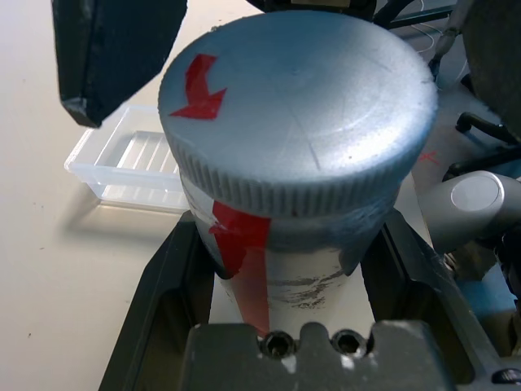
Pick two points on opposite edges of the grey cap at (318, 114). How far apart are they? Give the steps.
True span ≈ 5.3 cm
Endpoints: (159, 114), (435, 114)
Apparent span = 435 − 159 = 276 px
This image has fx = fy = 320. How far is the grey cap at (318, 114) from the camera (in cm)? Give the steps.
Distance = focal length × true span / apparent span = 320 × 5.3 / 276 = 6.1 cm
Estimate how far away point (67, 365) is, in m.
0.19
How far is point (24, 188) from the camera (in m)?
0.27
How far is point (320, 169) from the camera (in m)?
0.05
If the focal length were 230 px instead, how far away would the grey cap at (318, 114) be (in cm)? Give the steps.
Distance = focal length × true span / apparent span = 230 × 5.3 / 276 = 4.4 cm
